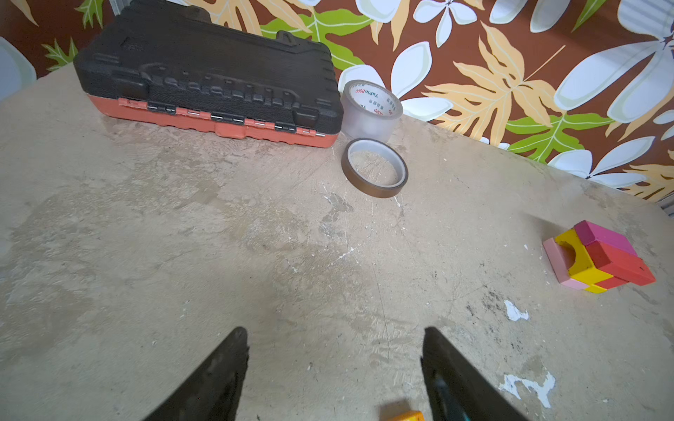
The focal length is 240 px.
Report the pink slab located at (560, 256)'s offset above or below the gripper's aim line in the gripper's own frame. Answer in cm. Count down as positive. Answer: 10.7
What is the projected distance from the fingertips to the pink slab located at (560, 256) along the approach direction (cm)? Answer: 18.8
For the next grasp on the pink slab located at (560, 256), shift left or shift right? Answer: right
